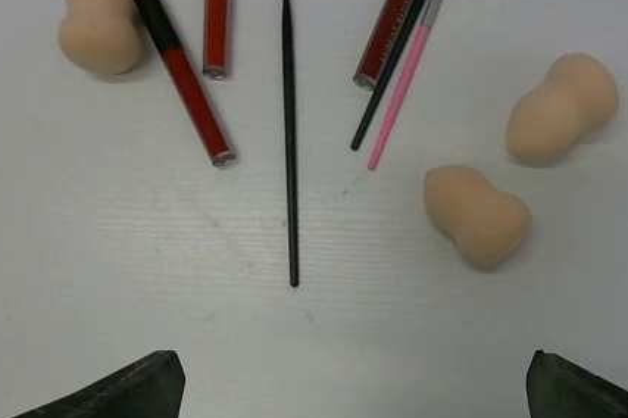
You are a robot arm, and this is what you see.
Question: Teleop check — nudging the hand 4 inches forward, would it still be short of the pink brush near 411,65? Yes or no?
Answer: yes

Question: Sideways, where's the pink brush near 411,65 compared to the fingertips?
Answer: right by 1.2 inches

Question: Check whether the end effector's approach axis comes within 2 inches of the thin black brush near 290,131. Yes or no?
Answer: no

Question: Compute the depth of the thin black brush near 290,131 in camera coordinates.
Answer: 12.0 inches

